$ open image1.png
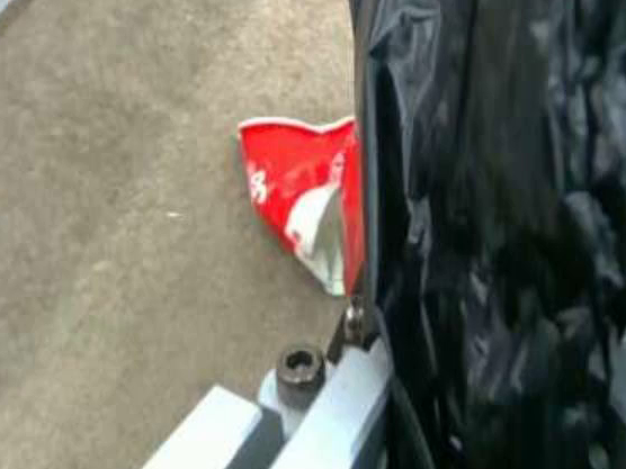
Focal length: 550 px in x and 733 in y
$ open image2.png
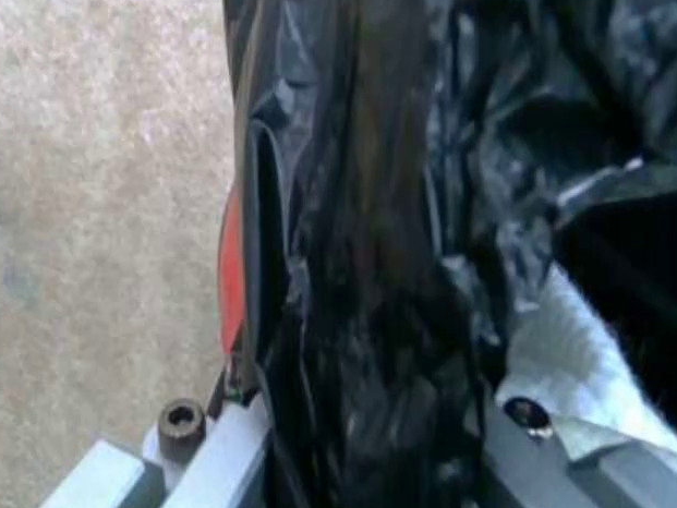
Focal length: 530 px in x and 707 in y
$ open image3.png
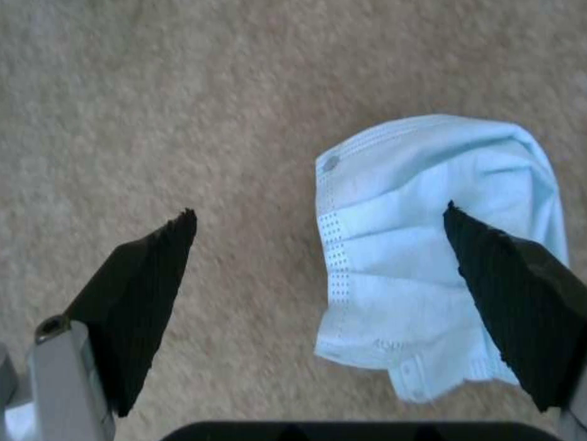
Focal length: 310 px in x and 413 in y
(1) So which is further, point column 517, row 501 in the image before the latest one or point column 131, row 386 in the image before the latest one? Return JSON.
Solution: {"estimate": "point column 131, row 386 in the image before the latest one"}
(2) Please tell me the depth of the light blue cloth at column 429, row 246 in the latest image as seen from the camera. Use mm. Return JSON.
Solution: {"estimate_mm": 129}
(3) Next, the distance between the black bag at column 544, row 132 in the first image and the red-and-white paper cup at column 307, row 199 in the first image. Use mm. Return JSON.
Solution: {"estimate_mm": 303}
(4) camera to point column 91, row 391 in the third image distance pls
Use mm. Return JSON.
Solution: {"estimate_mm": 61}
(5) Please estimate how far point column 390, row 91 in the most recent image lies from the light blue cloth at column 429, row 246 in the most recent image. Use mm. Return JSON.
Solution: {"estimate_mm": 56}
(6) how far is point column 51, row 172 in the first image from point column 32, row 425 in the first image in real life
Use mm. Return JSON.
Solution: {"estimate_mm": 131}
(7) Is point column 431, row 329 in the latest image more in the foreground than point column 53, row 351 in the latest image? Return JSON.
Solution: {"estimate": false}
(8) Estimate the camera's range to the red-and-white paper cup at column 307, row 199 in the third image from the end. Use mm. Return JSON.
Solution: {"estimate_mm": 372}
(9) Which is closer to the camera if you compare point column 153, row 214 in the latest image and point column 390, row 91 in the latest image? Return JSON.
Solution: {"estimate": "point column 390, row 91 in the latest image"}
